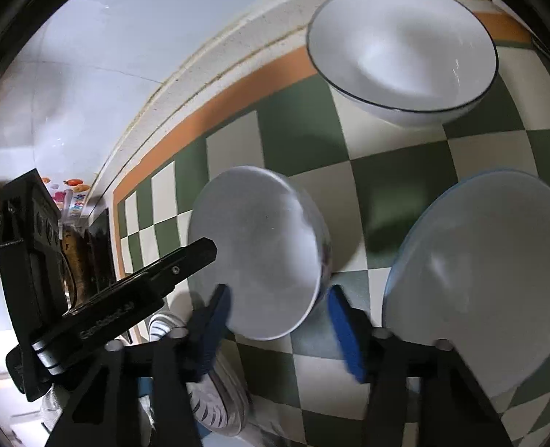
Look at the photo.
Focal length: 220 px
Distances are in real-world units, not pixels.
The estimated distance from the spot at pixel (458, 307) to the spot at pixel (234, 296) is 171 mm.
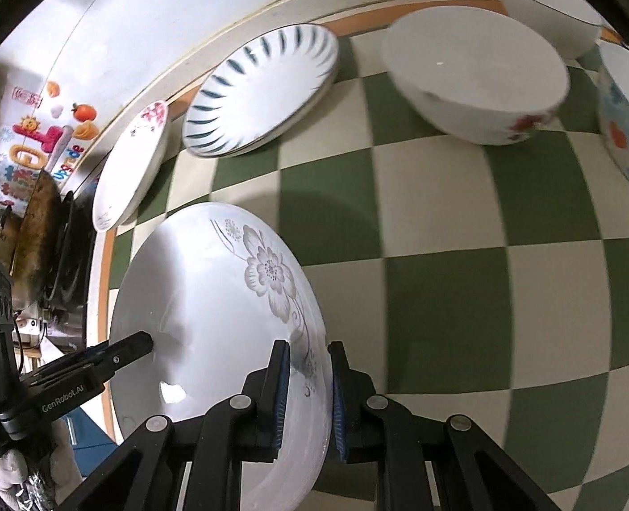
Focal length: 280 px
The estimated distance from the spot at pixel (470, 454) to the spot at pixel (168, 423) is 79 mm.
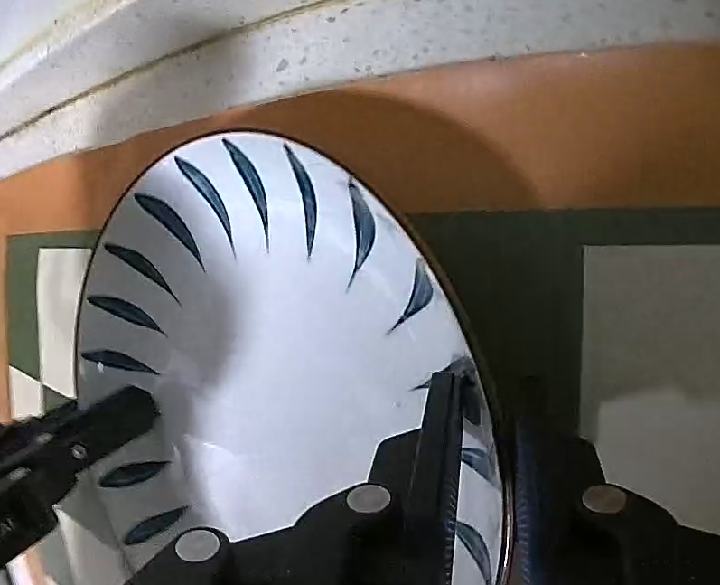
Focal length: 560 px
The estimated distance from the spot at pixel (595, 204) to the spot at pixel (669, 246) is 19 mm.
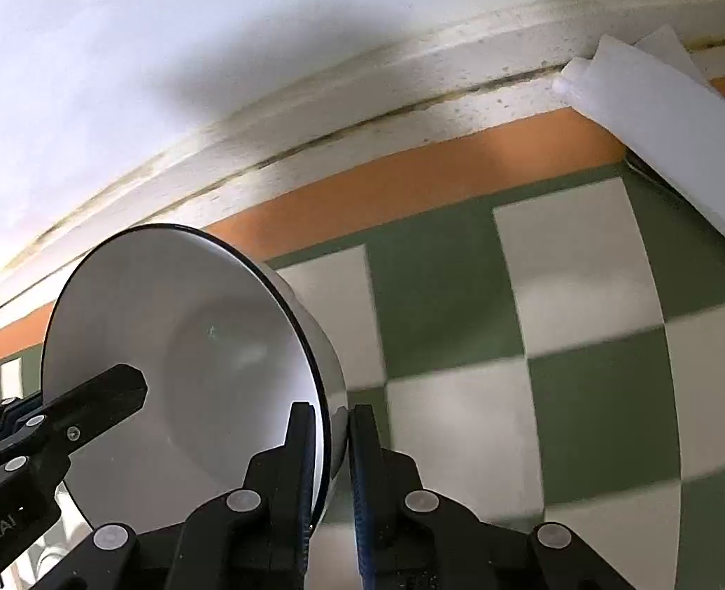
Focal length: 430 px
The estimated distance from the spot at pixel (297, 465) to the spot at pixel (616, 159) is 213 mm.
